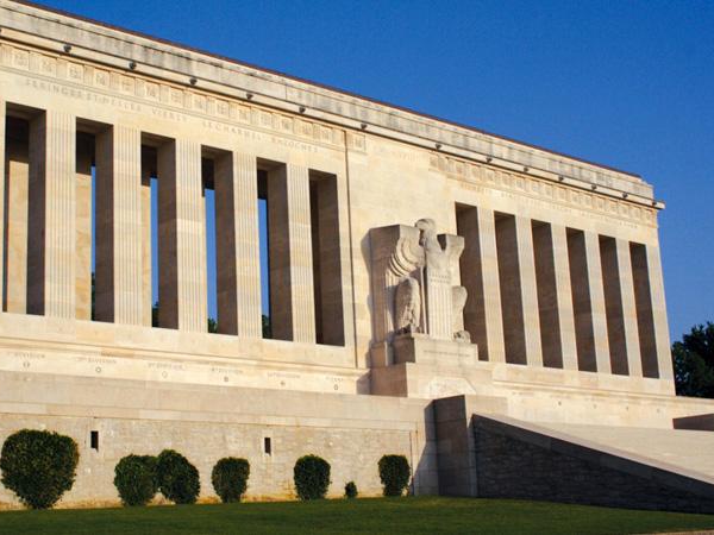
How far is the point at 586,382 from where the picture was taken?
151ft

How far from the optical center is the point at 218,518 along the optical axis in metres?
20.7

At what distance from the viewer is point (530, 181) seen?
47012mm

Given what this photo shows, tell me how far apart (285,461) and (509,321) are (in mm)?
19912

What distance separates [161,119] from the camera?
35.2m

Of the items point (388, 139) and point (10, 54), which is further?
point (388, 139)

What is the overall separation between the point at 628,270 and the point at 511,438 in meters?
23.4

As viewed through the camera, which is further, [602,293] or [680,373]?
[680,373]

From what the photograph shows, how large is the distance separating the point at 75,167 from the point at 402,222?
11.9 m

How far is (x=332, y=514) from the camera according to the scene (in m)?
22.4

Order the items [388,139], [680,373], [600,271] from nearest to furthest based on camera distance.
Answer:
[388,139], [600,271], [680,373]

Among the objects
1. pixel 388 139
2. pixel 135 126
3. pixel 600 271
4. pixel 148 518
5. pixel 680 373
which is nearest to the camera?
pixel 148 518

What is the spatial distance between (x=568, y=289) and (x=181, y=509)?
90.4 ft

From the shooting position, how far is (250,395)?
27.5m

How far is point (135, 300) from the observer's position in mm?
33271

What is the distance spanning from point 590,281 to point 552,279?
2106 millimetres

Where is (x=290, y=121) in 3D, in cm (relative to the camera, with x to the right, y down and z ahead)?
(-226, -498, 3877)

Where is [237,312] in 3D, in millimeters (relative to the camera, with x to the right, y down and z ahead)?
(-3751, 1400, 35551)

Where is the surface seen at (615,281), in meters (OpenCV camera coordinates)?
(11.37, 0.60, 50.17)

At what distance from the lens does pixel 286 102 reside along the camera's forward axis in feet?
126

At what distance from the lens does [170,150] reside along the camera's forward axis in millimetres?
35567

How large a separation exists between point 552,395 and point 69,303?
801 inches

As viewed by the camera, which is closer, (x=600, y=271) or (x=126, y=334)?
(x=126, y=334)
